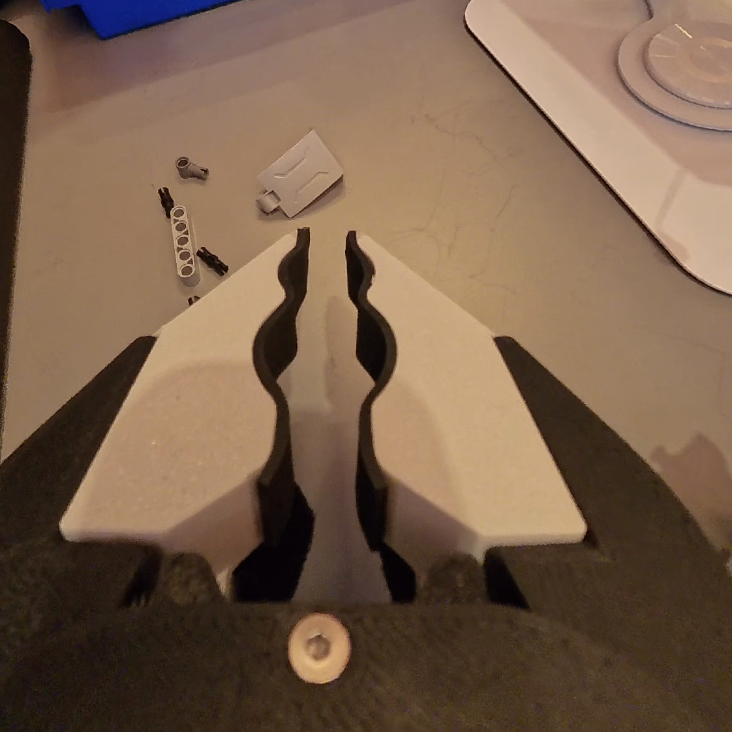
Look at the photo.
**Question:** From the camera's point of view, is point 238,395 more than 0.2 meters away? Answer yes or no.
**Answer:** no

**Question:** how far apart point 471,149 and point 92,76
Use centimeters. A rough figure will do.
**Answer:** 22 centimeters

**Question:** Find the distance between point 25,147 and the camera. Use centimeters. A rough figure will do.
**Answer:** 25 centimeters

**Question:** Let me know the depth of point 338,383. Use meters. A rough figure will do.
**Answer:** 0.20 meters

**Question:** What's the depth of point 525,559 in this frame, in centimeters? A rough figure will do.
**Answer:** 7 centimeters

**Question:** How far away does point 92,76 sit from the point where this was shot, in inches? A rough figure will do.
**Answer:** 10 inches

